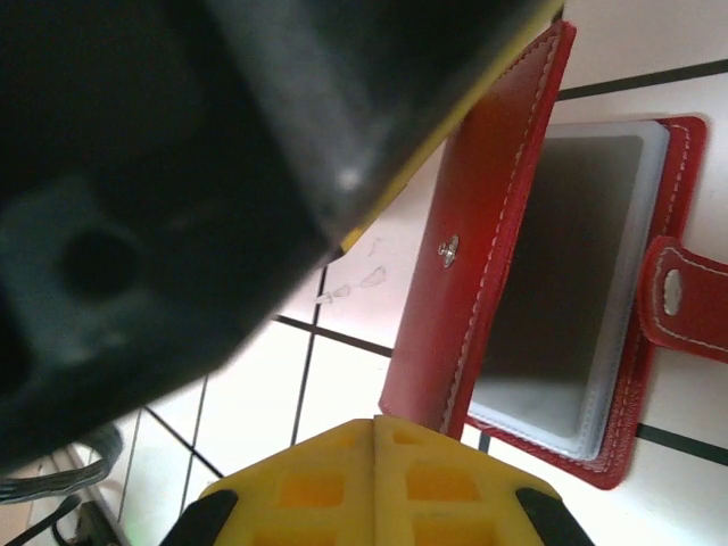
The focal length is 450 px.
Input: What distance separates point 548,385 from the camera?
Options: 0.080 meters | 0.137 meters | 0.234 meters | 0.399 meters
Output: 0.137 meters
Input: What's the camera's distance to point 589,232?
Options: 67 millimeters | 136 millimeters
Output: 136 millimeters
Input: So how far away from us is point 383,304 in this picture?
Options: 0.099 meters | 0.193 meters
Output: 0.193 meters
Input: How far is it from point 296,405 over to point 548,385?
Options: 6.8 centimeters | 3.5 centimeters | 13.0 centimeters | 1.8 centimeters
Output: 13.0 centimeters
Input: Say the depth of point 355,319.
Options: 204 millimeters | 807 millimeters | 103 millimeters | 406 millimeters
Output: 204 millimeters
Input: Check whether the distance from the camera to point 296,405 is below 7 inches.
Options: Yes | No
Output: No
